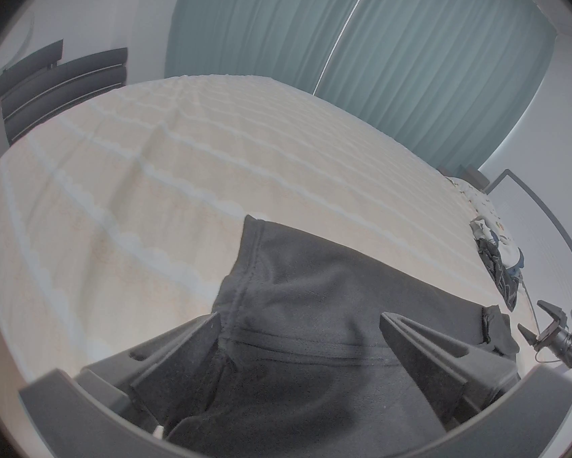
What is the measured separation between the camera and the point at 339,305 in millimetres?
126

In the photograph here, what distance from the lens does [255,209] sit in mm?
176

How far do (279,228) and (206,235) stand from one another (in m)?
0.06

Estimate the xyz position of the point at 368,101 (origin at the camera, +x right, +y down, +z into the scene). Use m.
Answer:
(0.651, -1.037, 1.130)

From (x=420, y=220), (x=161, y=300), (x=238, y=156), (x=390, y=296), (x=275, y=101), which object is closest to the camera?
(x=161, y=300)

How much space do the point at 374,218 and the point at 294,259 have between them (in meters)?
0.16

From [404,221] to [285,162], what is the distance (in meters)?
0.23

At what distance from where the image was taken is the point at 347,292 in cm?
13.5

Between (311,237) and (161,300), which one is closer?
(161,300)

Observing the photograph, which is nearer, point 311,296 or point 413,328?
point 413,328

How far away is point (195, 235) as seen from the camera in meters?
0.14

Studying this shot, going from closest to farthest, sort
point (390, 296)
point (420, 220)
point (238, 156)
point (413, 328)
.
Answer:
point (413, 328), point (390, 296), point (238, 156), point (420, 220)

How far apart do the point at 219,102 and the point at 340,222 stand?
1.311 ft

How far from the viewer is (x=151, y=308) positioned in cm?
9.3

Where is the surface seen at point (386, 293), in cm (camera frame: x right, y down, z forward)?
(9.7, 6.3, 14.7)

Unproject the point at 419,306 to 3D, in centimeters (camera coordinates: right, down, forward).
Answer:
(14.7, 8.6, 15.0)

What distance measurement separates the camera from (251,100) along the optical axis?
424 millimetres

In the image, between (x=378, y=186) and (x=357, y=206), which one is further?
(x=378, y=186)

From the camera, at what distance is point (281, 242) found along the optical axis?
14.7 cm

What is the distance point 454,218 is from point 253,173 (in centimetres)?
64.3

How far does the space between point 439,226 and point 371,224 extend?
0.27 metres

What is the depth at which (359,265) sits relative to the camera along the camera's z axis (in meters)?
0.16

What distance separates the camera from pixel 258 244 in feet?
0.47
